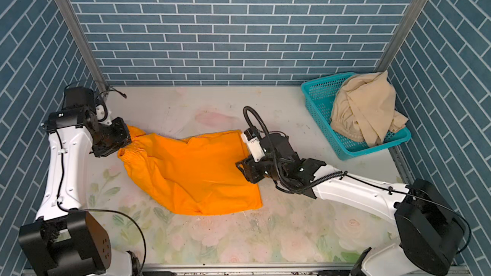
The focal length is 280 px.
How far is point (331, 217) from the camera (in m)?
0.88
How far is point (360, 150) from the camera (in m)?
0.91
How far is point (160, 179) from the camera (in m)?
0.83
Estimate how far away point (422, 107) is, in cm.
95.8
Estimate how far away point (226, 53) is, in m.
1.15
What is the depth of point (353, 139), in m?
1.04
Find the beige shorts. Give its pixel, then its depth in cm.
(364, 105), 102.3 cm
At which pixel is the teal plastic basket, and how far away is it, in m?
(319, 93), 1.167 m
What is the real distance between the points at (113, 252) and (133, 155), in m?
0.24
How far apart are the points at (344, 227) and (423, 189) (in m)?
0.45
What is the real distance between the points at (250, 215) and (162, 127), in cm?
47.8
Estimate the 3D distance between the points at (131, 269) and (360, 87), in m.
0.92
